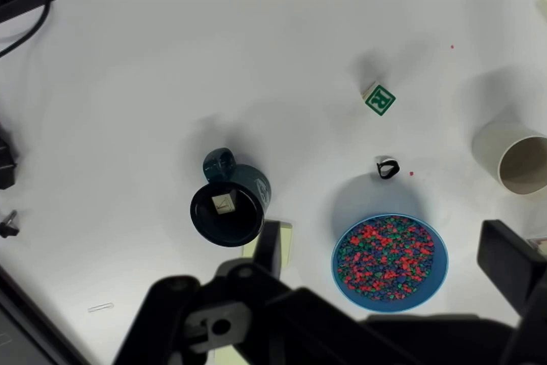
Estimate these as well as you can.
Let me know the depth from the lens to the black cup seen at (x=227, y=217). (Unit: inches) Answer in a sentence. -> From the viewpoint of this photo, the black cup seen at (x=227, y=217) is 22.7 inches away.
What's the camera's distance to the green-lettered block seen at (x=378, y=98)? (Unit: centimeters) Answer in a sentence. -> The distance between the lens and the green-lettered block seen at (x=378, y=98) is 48.6 centimeters.
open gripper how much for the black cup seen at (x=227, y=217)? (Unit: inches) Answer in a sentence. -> The black cup seen at (x=227, y=217) has a width of 3.8 inches.
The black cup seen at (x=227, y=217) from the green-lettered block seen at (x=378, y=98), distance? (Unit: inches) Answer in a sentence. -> The straight-line distance between the black cup seen at (x=227, y=217) and the green-lettered block seen at (x=378, y=98) is 11.3 inches.
